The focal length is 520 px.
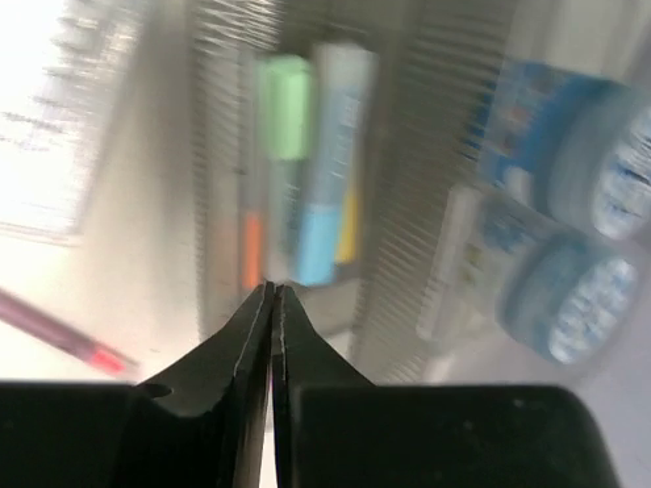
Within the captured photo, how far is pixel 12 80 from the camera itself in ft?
0.719

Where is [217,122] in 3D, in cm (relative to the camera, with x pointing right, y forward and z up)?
(-6.1, 28.6, 6.8)

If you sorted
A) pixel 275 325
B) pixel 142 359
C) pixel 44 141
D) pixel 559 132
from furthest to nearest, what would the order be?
pixel 142 359
pixel 44 141
pixel 559 132
pixel 275 325

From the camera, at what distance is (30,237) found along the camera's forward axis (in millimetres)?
256

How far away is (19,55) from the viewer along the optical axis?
0.710 ft

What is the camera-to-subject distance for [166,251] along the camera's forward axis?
307 mm

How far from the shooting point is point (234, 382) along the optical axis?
81 mm

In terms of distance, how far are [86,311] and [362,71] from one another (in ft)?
0.673

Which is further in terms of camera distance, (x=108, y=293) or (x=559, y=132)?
(x=108, y=293)

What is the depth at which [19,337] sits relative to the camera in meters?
0.278

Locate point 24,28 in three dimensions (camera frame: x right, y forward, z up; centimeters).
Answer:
(-13.0, 21.3, 9.3)

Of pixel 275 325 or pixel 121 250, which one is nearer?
pixel 275 325

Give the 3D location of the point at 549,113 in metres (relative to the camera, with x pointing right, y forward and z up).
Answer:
(0.094, 0.221, 0.055)

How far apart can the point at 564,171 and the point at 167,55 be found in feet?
0.632

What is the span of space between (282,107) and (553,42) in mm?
288

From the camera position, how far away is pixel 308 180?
0.258 m

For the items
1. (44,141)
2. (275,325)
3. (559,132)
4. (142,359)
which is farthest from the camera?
(142,359)

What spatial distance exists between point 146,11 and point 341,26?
4.10 inches

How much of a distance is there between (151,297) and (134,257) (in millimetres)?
33

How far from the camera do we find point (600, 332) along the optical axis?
0.820 ft

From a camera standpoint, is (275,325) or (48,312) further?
(48,312)

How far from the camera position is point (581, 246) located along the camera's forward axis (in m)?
0.250
